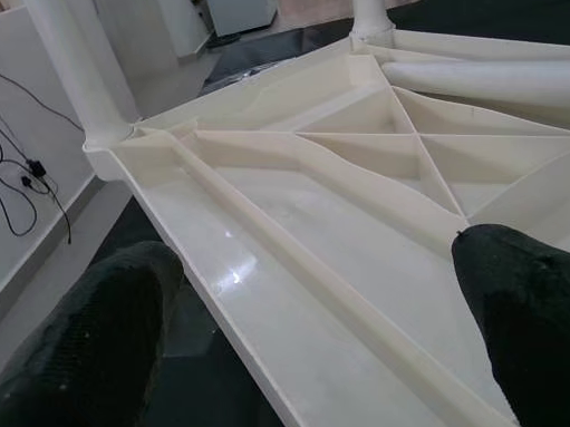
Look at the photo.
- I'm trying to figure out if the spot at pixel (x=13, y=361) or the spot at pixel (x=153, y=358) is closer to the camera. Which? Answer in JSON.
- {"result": "spot at pixel (x=13, y=361)"}
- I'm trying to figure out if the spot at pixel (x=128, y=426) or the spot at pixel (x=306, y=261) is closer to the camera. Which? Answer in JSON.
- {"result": "spot at pixel (x=128, y=426)"}
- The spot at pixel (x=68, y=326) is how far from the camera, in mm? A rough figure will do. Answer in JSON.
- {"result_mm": 66}
